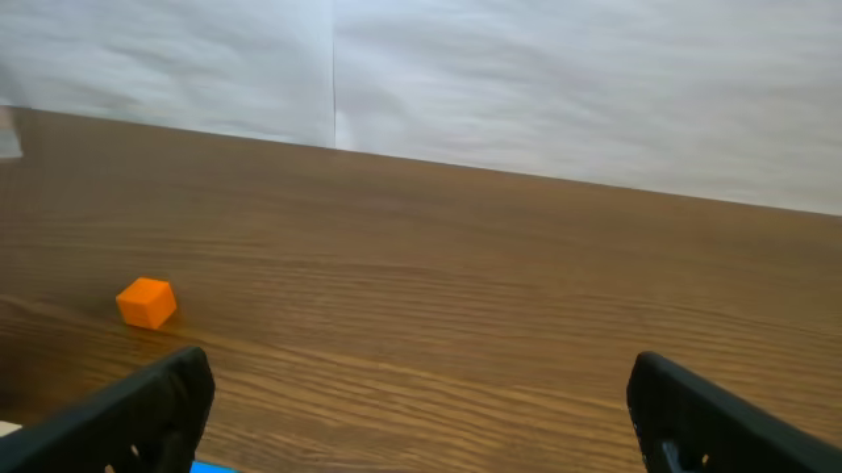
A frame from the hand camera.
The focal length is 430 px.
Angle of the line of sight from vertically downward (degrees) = 57
